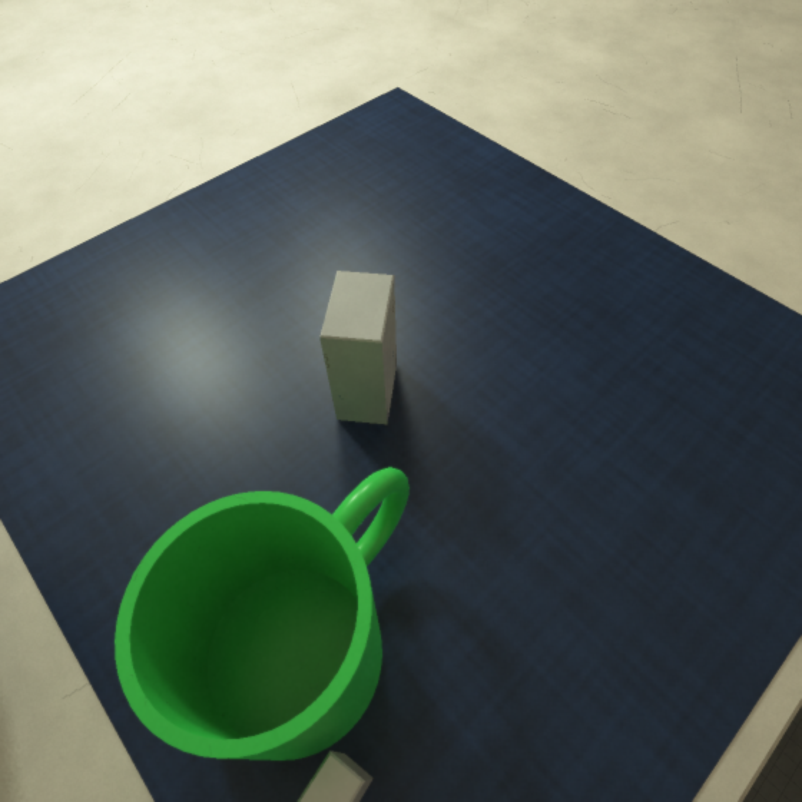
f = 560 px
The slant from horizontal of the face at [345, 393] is 90 deg.
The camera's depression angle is 57 deg.
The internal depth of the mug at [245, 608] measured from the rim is 8 centimeters.
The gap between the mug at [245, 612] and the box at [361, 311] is 5 centimeters.
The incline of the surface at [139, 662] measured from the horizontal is 89 deg.
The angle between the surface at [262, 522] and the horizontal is 90 deg.
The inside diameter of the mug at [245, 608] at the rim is 7 centimeters.
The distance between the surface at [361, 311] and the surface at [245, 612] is 14 centimeters.
